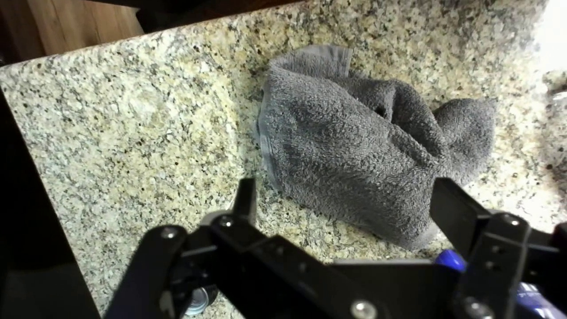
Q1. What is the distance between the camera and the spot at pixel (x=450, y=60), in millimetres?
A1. About 381 millimetres.

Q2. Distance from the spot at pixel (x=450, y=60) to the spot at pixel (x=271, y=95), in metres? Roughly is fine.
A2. About 0.21 metres.

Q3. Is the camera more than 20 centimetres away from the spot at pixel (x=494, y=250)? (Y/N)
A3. N.

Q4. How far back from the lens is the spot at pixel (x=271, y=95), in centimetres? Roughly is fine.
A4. About 36 centimetres.

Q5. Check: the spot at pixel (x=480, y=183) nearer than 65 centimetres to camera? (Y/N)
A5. Y.

